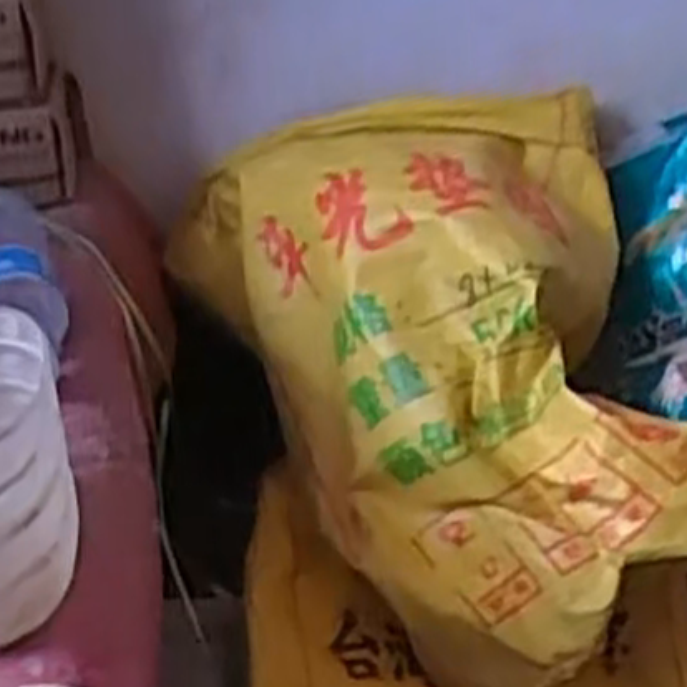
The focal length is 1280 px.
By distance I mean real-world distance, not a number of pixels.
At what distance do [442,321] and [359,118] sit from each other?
0.200m

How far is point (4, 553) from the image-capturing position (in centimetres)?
55.2

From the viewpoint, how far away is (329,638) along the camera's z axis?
0.988 metres

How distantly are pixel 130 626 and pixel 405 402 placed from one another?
1.241 ft

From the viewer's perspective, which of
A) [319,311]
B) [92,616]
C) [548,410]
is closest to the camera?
[92,616]

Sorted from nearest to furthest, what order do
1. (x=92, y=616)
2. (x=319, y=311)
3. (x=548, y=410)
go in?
(x=92, y=616)
(x=548, y=410)
(x=319, y=311)

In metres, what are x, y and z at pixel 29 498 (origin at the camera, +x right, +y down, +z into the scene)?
(-0.141, 0.069, 0.560)

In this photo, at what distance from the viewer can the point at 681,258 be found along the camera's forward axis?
1111mm

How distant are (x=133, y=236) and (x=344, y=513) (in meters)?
0.319

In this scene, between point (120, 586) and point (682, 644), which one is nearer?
point (120, 586)

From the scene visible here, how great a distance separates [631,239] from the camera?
1.135m

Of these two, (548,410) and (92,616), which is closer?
(92,616)

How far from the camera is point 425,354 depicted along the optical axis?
96.5cm

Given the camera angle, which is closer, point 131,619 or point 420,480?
point 131,619

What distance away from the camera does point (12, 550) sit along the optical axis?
21.78 inches

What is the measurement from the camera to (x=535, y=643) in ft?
3.065

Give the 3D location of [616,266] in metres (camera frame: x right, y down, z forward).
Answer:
(0.227, -0.063, 1.117)

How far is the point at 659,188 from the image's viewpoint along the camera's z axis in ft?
3.740

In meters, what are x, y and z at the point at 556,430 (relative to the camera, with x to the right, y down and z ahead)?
(0.148, 0.062, 0.912)

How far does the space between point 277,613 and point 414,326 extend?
24.7cm

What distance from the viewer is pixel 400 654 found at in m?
0.982

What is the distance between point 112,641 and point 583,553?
1.371ft

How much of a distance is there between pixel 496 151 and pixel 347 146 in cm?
13.0
